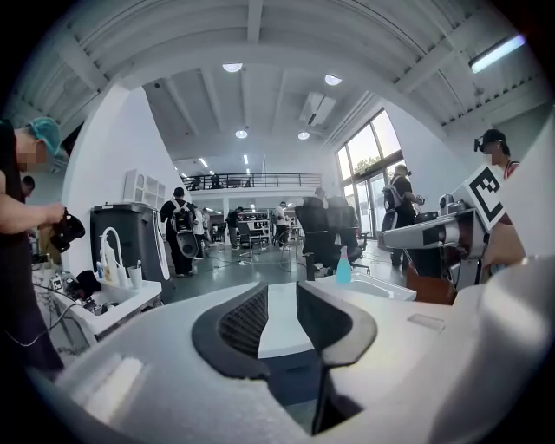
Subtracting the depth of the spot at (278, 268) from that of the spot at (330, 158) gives 4.0 meters.
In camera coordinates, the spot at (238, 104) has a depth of 4.3 meters.
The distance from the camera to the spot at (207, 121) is 4.8 meters.
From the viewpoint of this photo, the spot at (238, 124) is 5.4 meters away.
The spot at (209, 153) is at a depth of 6.0 meters.
